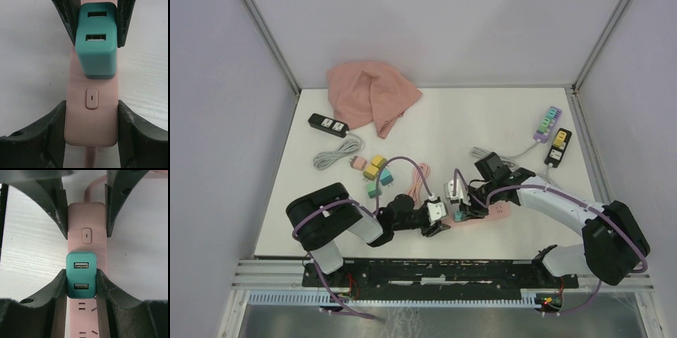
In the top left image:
hand lateral shift for the plug at pixel (x=96, y=45) - 0.3 cm to the right
